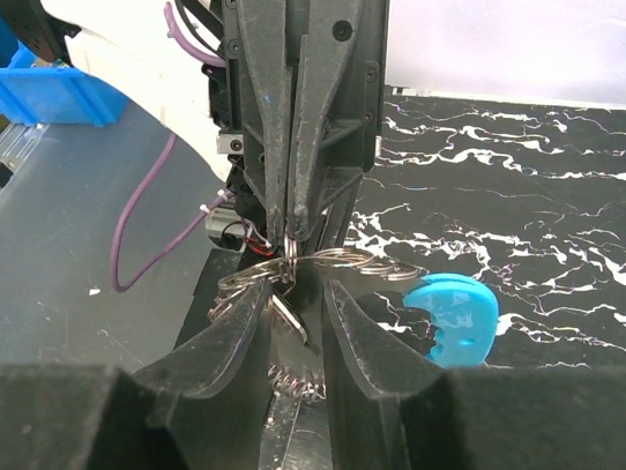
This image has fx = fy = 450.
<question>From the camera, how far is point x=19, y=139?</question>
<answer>73.0 centimetres.</answer>
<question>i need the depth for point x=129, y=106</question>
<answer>72.8 centimetres.</answer>
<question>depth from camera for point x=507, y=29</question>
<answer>57.6 centimetres.</answer>
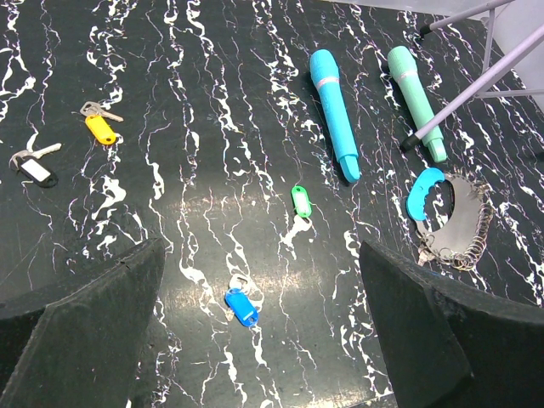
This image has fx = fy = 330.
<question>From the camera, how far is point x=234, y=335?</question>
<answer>36.8 centimetres.</answer>
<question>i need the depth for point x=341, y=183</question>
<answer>49.5 centimetres.</answer>
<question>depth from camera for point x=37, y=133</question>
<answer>40.8 centimetres.</answer>
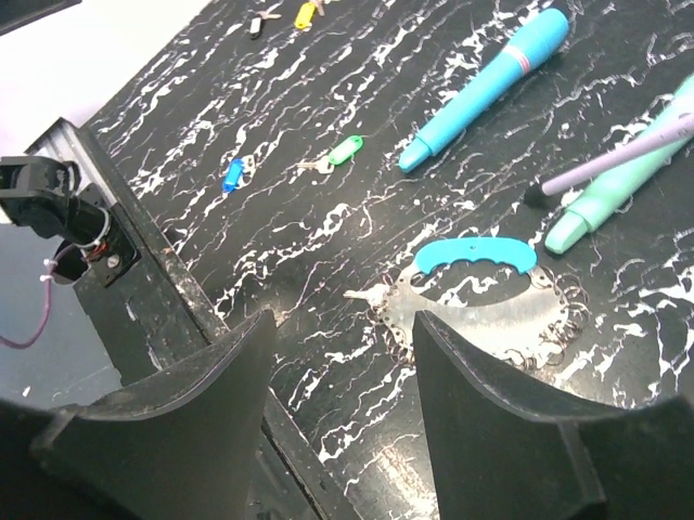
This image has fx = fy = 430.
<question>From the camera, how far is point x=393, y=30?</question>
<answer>58.3 centimetres.</answer>
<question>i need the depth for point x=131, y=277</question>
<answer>58.8 centimetres.</answer>
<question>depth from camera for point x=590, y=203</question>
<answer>37.9 centimetres.</answer>
